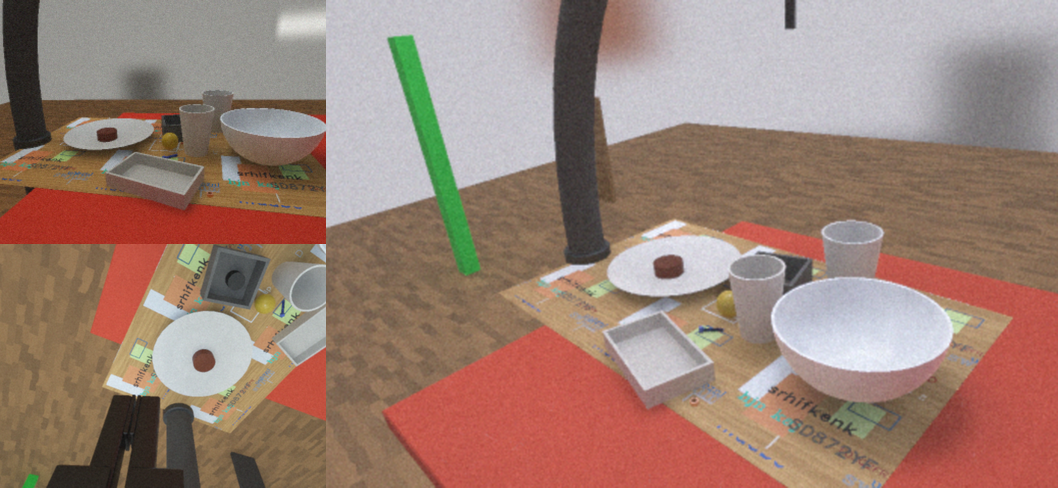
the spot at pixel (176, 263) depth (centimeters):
43.8
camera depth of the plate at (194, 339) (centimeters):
52.4
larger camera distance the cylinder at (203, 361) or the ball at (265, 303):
cylinder
